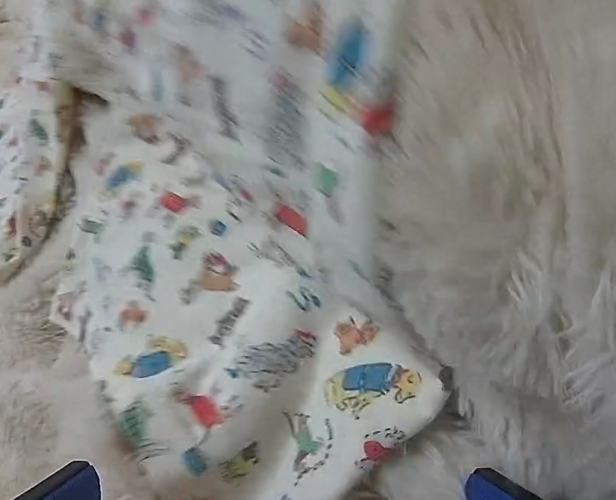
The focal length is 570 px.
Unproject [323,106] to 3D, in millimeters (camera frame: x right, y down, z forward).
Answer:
(4, -37, 143)

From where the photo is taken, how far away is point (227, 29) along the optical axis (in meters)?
0.170

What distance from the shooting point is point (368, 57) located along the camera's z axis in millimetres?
123

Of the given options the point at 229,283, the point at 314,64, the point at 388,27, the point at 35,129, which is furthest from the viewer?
the point at 35,129

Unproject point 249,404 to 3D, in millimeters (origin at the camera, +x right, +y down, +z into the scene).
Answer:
(-20, 53, 192)

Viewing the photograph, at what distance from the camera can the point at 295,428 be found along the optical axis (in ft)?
0.619

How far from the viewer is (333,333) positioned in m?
0.198

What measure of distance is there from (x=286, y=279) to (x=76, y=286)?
14.6 centimetres

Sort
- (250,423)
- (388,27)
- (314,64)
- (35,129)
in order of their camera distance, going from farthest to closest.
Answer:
(35,129), (250,423), (314,64), (388,27)

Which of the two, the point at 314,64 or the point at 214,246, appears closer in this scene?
the point at 314,64

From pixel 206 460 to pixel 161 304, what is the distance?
7.8 cm

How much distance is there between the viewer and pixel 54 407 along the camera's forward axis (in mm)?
260

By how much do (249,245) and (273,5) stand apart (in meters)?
0.112

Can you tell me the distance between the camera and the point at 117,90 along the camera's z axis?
31.8cm

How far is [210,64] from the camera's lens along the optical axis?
18.5cm

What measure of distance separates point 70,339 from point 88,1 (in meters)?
0.189

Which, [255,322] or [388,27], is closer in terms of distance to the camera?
[388,27]

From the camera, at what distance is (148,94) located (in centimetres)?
25.1

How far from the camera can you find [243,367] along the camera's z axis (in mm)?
200

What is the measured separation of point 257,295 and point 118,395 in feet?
0.233

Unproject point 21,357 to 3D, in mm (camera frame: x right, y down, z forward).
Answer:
(-176, 61, 315)
